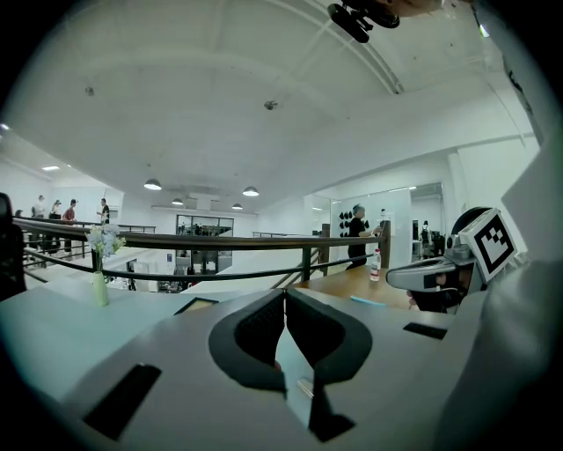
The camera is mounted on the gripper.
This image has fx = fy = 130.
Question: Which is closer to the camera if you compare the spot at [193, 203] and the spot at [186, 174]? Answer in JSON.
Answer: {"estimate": "spot at [186, 174]"}

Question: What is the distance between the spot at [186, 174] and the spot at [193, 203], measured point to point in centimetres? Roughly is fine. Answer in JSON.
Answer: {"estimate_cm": 157}

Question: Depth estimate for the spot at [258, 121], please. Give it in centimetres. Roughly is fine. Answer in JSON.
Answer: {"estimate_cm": 245}

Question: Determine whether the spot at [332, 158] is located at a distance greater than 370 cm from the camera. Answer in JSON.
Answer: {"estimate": false}

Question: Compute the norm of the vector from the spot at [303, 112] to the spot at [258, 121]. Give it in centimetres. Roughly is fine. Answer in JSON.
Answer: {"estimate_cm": 100}

